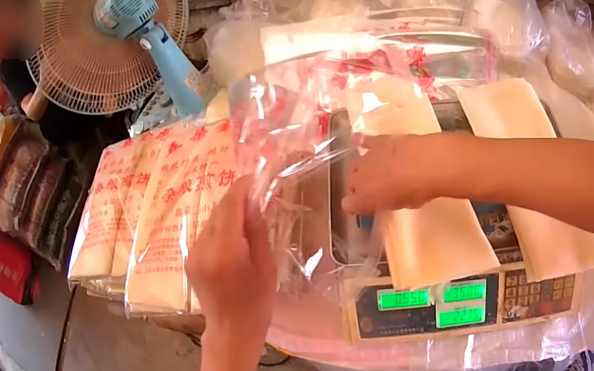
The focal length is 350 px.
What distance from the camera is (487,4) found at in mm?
582

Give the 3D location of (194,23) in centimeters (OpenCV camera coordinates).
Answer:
(-32.1, -46.2, 91.0)

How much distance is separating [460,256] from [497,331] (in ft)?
0.587

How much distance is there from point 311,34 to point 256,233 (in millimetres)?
512

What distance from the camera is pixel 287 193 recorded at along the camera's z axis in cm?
47.7

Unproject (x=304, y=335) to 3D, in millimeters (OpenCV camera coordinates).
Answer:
(3, 208, 459)

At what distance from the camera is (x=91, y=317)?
120.3 centimetres

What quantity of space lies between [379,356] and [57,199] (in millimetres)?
1562

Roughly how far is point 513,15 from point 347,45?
33.8 centimetres

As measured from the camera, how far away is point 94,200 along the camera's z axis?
0.576m

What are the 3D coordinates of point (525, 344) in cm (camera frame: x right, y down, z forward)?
(29.8, 21.6, 36.1)

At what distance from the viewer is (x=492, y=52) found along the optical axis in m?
0.576

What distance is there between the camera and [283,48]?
0.641 meters

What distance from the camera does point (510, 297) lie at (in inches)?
14.08

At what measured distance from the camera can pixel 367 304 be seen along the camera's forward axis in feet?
1.317

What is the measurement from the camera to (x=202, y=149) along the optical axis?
0.530m
